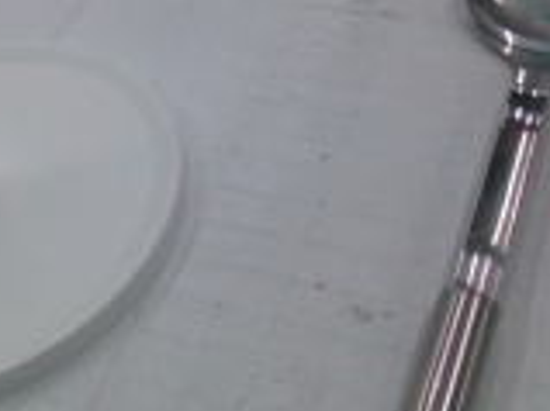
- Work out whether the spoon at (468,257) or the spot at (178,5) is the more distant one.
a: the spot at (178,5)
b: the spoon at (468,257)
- a
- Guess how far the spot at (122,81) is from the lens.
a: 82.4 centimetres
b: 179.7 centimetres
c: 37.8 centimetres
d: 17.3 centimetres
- c
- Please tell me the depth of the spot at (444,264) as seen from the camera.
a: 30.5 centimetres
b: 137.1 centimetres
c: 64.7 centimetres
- a
